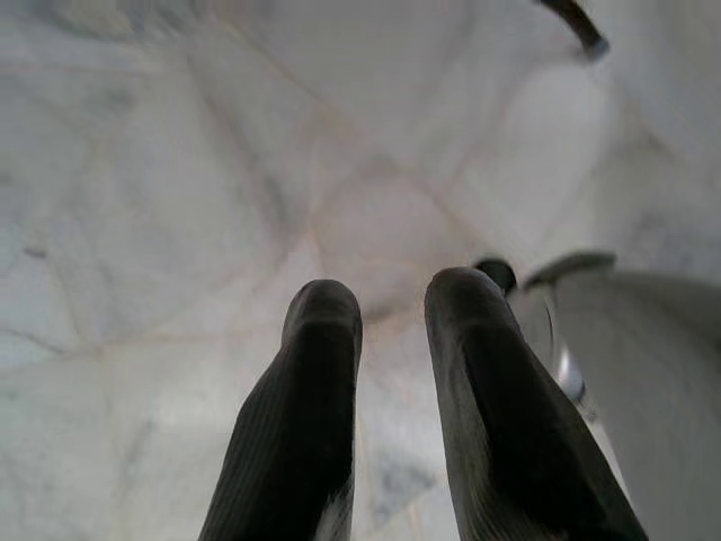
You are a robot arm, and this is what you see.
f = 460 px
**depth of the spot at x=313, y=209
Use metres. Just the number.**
0.628

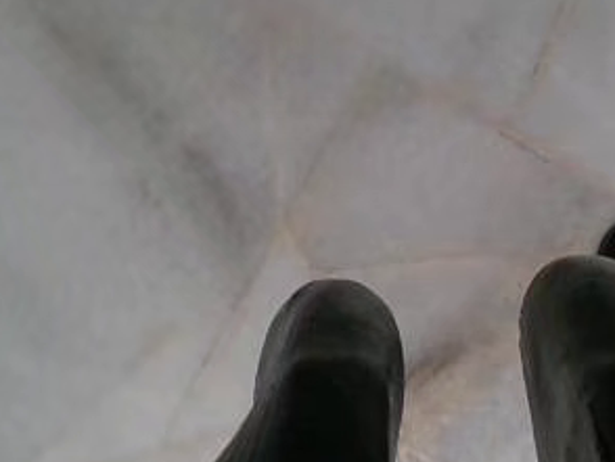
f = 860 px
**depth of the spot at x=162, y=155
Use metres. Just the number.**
0.655

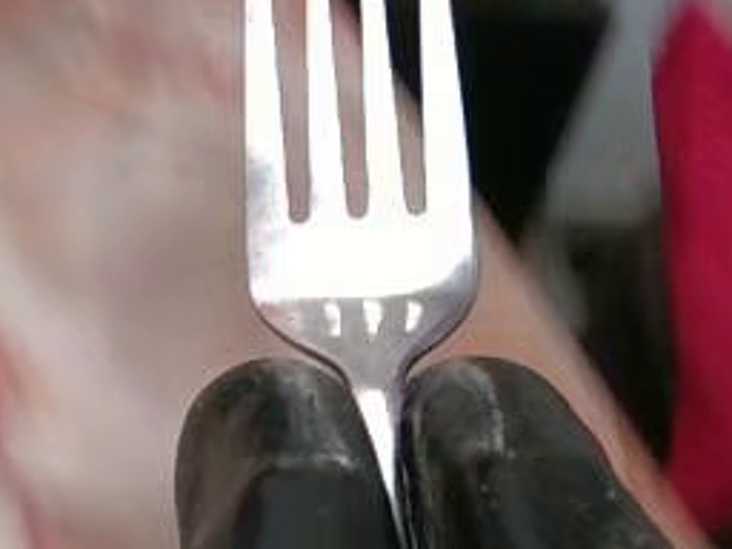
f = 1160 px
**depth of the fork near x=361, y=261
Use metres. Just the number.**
0.120

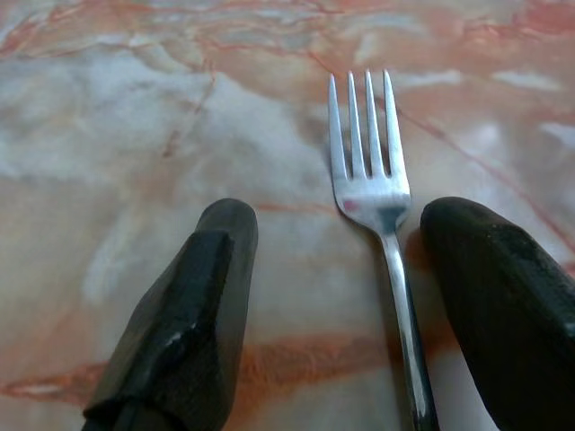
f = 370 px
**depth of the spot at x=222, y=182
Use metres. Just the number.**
0.129

